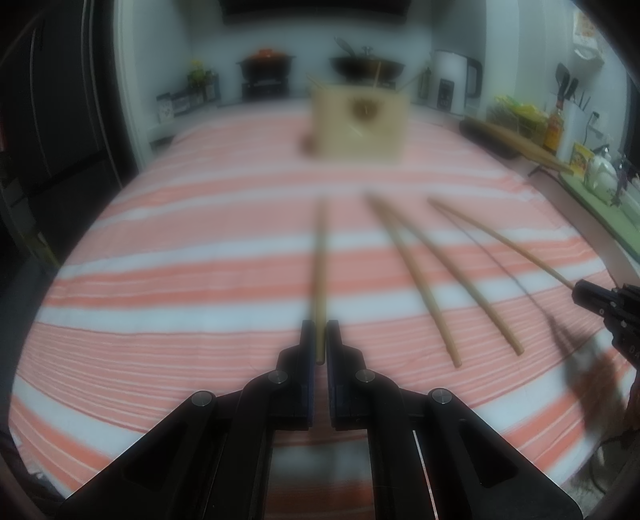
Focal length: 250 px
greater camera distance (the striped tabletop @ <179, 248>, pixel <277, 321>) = striped tabletop @ <179, 248>
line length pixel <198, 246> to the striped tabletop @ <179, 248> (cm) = 2.5
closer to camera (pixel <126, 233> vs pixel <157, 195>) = pixel <126, 233>
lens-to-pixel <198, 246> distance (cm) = 23.7
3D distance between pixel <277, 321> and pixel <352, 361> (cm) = 9.8
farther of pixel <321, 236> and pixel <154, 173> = pixel <154, 173>
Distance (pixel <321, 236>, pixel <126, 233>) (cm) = 26.8
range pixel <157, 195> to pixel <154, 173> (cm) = 14.9
